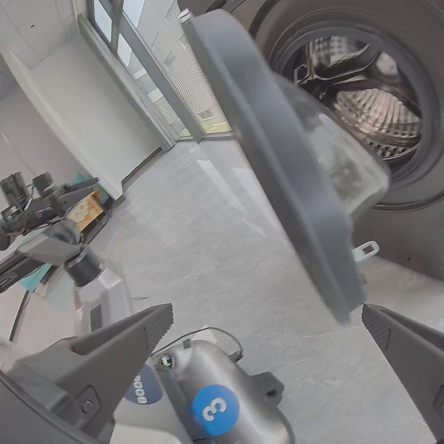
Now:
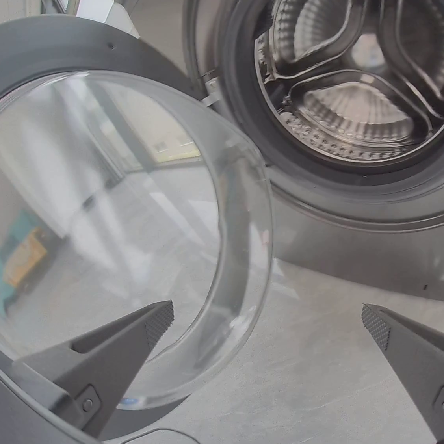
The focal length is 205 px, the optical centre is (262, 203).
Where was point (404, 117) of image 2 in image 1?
[416, 119]
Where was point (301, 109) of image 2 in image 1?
[335, 105]
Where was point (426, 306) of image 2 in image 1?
[412, 277]
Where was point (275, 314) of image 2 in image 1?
[297, 265]
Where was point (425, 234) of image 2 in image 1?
[402, 216]
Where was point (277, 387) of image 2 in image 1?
[289, 317]
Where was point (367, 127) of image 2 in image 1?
[386, 123]
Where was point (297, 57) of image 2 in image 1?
[332, 63]
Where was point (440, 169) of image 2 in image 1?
[405, 174]
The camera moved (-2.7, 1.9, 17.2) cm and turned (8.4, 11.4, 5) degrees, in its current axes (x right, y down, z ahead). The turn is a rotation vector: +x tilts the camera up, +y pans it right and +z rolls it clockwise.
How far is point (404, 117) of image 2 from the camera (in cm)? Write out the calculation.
Same point in image 1: (416, 119)
Lens distortion: too large to triangulate
Estimated depth: about 40.6 cm
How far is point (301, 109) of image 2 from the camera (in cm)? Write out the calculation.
Same point in image 1: (335, 105)
Lens distortion: too large to triangulate
Estimated depth: about 54.9 cm
